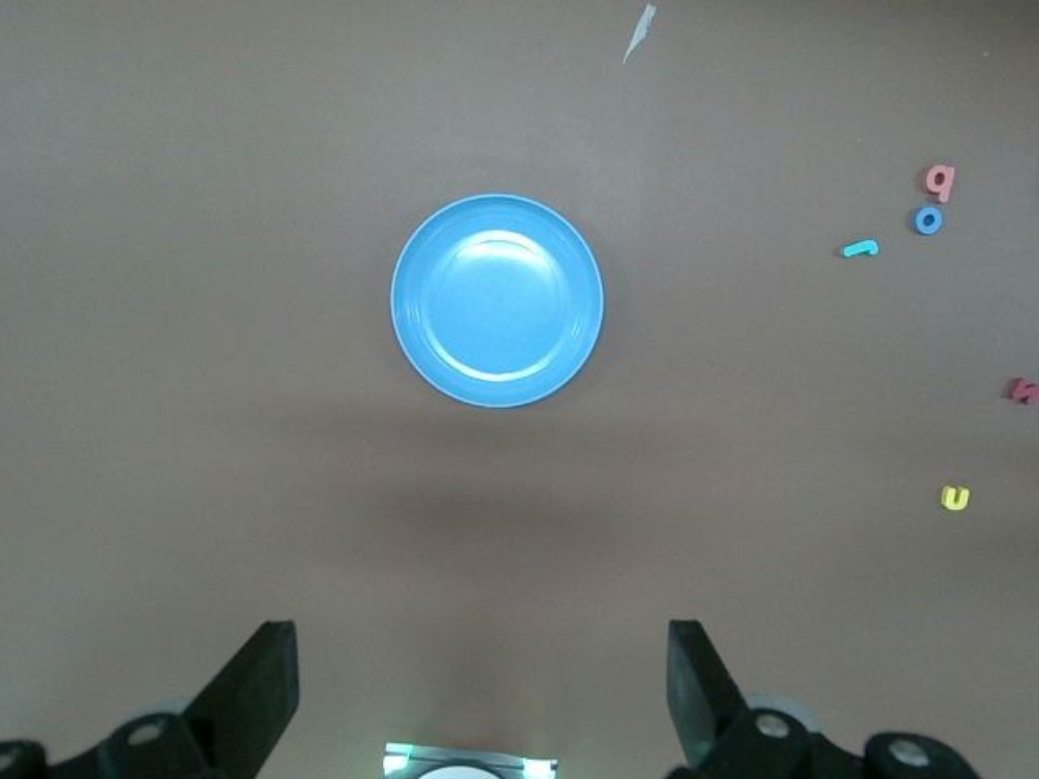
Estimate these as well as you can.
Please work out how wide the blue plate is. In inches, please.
7.8
